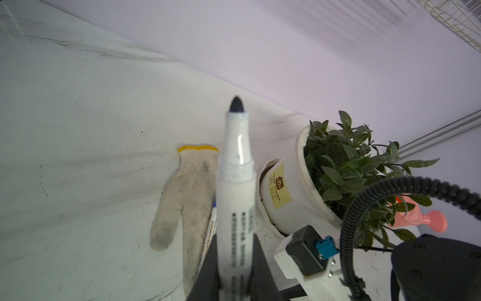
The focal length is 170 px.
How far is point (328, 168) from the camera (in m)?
0.189
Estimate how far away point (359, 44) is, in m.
0.375
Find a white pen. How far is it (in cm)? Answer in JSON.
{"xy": [229, 217], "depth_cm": 5.6}
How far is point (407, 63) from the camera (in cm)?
40.2
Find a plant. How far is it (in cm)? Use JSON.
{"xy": [343, 168], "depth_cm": 19.2}
